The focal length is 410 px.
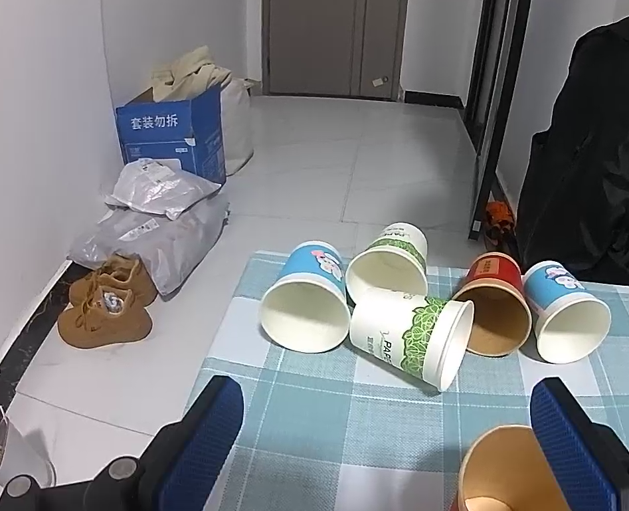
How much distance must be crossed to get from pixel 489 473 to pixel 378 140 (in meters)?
1.70

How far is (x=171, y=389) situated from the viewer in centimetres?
76.2

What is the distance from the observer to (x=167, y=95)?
1266mm

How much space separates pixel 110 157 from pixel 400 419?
1.16m

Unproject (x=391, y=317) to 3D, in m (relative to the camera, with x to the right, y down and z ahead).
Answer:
(0.053, 0.044, 0.280)

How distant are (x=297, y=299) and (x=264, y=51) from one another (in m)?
2.27

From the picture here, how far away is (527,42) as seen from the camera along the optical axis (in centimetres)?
99.5

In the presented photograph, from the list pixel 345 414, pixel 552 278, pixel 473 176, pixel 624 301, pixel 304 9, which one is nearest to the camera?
pixel 345 414

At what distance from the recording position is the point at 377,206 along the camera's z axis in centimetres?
129.7

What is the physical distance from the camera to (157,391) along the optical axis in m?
0.76

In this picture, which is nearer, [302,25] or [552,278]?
[552,278]

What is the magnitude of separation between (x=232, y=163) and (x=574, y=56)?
1223 mm

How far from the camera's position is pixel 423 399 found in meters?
0.28

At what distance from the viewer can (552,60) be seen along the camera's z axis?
0.82m

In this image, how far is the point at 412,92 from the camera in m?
2.22

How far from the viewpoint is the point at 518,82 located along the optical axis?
1097 millimetres

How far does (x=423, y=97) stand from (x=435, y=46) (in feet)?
1.05

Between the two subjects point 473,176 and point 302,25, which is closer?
point 473,176

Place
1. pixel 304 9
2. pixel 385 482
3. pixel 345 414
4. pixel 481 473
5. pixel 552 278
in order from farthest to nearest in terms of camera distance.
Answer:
pixel 304 9
pixel 552 278
pixel 345 414
pixel 385 482
pixel 481 473

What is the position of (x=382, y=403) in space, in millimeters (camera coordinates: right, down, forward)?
(47, 107, 280)

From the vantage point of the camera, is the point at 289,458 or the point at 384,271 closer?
the point at 289,458

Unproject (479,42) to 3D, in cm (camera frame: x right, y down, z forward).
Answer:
(77.2, -107.8, 172.4)

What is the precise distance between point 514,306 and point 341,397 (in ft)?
0.51
